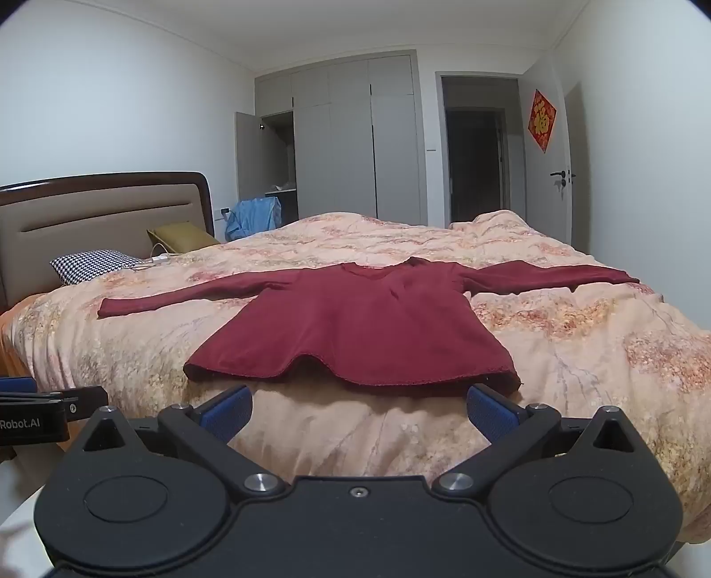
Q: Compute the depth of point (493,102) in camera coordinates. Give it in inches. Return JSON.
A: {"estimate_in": 137}
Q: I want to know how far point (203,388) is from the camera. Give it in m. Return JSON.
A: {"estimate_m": 0.34}
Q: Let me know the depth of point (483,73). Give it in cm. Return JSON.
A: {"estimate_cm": 248}
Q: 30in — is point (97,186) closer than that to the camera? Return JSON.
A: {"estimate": false}
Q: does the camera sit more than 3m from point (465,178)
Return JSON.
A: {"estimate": true}
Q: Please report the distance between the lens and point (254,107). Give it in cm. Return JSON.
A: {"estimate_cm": 307}
